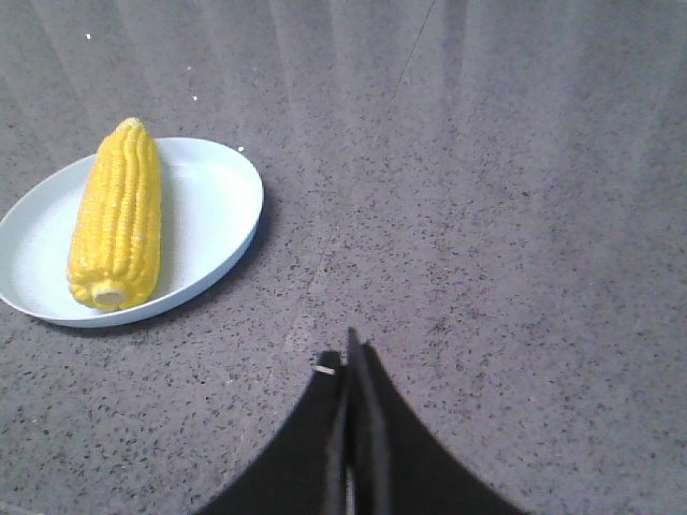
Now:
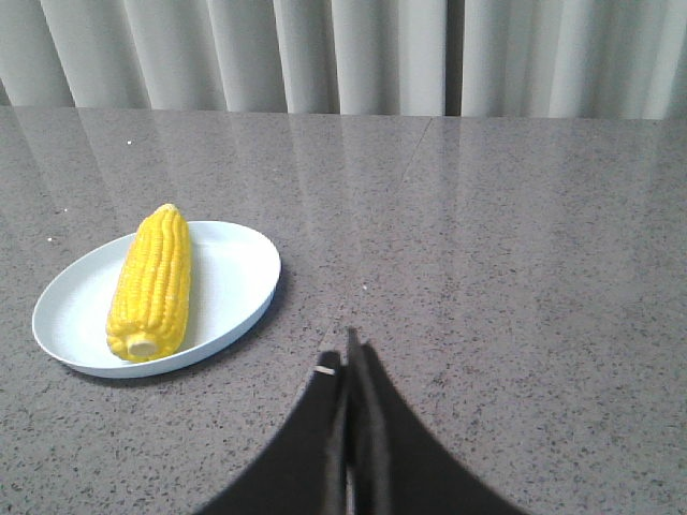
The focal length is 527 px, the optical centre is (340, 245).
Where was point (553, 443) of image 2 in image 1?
[566, 399]
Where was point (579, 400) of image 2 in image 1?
[596, 348]
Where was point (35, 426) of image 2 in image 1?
[1, 382]
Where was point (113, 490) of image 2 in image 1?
[87, 456]
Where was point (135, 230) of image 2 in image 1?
[97, 150]
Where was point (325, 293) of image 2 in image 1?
[315, 224]
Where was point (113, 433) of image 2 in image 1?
[85, 391]
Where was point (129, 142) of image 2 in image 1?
[88, 35]
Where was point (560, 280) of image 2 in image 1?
[578, 204]
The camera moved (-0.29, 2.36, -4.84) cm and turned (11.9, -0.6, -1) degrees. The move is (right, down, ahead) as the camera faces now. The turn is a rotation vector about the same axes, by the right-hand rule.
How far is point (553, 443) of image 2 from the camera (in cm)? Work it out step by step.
Same point in image 1: (566, 399)
Lens distortion: small
Without the rotation = (566, 399) rotated by (-11.9, 0.6, 1) degrees = (589, 533)
Parallax in y = 533 - 443 = 90 px
Pixels from centre = 533 - 245 = 288 px
Depth = (focal length * move down - pixels from centre * move ahead) / parallax = (527 * 2.36 - 288 * (-4.84)) / 90 = (1243.72 - (-1393.92)) / 90 = 2637.64 / 90 = 29.3 cm
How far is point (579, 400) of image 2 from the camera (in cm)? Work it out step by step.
Same point in image 1: (596, 348)
Lens distortion: small
Without the rotation = (596, 348) rotated by (-11.9, 0.6, 1) degrees = (617, 474)
Parallax in y = 474 - 400 = 74 px
Pixels from centre = 474 - 245 = 229 px
Depth = (focal length * move down - pixels from centre * move ahead) / parallax = (527 * 2.36 - 229 * (-4.84)) / 74 = (1243.72 - (-1108.36)) / 74 = 2352.08 / 74 = 31.8 cm
